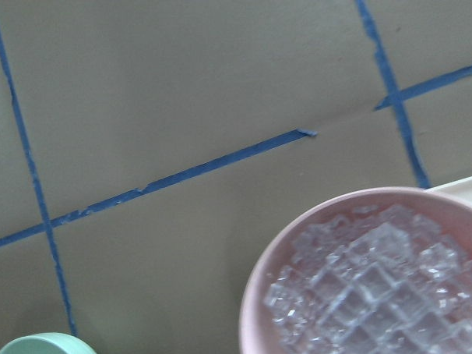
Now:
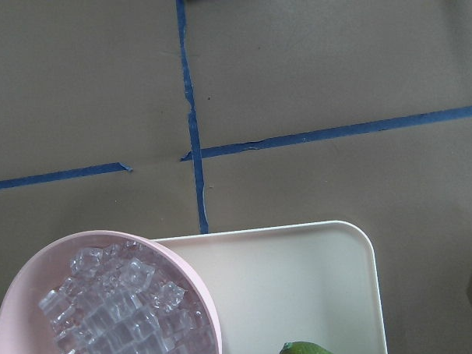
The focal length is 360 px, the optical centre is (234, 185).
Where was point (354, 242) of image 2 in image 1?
out of view
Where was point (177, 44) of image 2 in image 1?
out of view
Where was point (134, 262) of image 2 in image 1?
[380, 230]
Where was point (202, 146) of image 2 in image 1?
[400, 87]
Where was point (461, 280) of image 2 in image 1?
out of view
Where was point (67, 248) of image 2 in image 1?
[301, 226]
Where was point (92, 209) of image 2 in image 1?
[274, 188]
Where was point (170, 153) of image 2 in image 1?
[361, 103]
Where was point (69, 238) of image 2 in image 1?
[316, 209]
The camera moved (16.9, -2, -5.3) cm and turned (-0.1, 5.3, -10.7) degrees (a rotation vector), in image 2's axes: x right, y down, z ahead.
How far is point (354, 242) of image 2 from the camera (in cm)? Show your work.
Same point in image 1: out of view, so can't triangulate
Depth by eye ≈ 35.3 cm
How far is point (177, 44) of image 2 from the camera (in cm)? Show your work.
Same point in image 1: out of view, so can't triangulate
Depth by eye ≈ 40.2 cm
